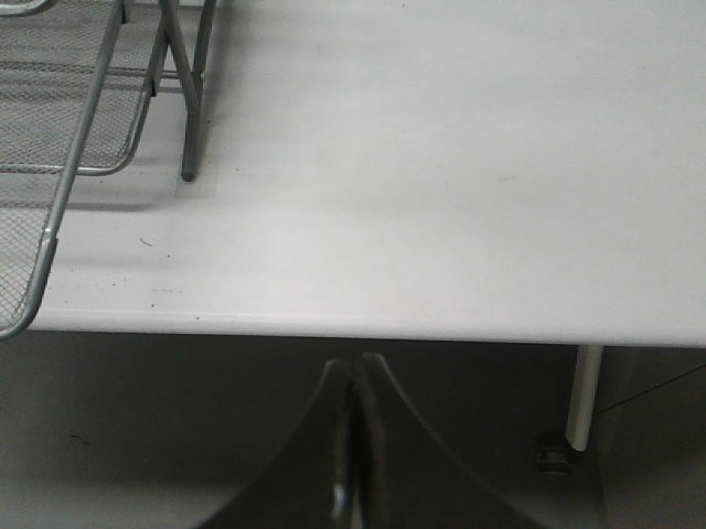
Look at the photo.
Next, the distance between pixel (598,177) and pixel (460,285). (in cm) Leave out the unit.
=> 14.8
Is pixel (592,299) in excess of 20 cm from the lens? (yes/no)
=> yes
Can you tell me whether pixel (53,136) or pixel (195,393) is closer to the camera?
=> pixel (53,136)
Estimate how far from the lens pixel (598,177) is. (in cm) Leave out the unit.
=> 42.4
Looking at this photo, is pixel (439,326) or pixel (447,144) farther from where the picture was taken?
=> pixel (447,144)
